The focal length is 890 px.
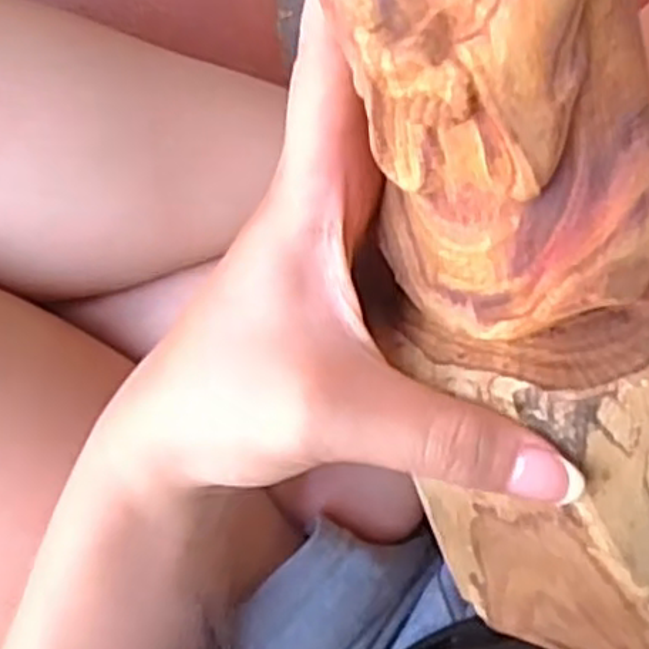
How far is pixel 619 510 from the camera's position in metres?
0.22

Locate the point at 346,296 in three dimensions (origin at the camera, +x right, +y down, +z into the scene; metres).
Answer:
(0.005, -0.007, 0.214)

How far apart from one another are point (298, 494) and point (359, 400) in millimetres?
116

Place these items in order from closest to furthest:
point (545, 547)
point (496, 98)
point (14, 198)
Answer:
point (496, 98) < point (545, 547) < point (14, 198)

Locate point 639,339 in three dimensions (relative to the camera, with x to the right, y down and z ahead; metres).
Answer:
(0.073, 0.003, 0.206)

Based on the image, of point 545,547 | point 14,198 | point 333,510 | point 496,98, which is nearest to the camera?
point 496,98

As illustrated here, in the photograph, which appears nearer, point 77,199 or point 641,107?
point 641,107

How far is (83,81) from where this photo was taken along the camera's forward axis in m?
0.28

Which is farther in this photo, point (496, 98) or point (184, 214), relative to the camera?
point (184, 214)

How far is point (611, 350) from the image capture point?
206mm

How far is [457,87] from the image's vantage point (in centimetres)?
17.4

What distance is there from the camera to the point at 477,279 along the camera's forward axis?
21.2 cm

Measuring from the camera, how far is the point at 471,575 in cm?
27.2

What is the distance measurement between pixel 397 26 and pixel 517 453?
0.320 feet

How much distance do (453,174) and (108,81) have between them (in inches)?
5.24

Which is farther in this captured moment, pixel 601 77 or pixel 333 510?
pixel 333 510

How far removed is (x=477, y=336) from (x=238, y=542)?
104 millimetres

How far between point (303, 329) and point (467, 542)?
0.09m

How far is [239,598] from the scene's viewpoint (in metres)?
0.28

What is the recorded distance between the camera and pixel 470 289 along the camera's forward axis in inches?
8.44

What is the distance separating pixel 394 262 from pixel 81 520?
106mm

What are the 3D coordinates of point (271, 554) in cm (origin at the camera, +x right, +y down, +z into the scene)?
(-1.7, 7.3, 30.0)

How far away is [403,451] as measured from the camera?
201 mm
